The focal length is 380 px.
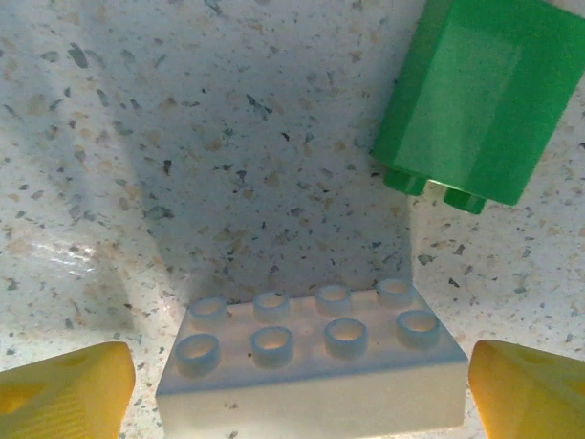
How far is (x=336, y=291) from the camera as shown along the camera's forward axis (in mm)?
98

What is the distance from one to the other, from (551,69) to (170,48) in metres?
0.079

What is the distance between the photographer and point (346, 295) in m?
0.095

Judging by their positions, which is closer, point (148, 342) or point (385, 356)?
point (385, 356)

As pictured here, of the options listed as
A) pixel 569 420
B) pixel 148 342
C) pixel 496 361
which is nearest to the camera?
pixel 569 420

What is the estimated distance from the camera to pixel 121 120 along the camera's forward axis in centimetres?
8.6

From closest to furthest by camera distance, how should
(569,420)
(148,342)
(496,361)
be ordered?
1. (569,420)
2. (496,361)
3. (148,342)

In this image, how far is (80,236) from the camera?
94mm

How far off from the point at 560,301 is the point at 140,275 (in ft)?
0.397

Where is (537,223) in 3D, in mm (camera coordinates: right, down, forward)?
(67, 1, 101)

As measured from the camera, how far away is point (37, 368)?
7.5cm

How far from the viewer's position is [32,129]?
85 millimetres

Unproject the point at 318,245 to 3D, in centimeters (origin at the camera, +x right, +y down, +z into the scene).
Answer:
(0.7, 0.7, 9.9)

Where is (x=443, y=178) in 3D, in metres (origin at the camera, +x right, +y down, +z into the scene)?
(0.032, -0.009, 0.079)

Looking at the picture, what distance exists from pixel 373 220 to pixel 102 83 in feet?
0.236

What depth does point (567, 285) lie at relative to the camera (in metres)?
0.108

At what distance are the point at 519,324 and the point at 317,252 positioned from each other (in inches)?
2.65

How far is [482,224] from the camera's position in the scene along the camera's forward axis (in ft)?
0.329

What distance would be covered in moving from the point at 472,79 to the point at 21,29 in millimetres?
94

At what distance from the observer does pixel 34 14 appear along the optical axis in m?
0.078

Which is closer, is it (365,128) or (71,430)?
(71,430)

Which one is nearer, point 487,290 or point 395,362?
point 395,362
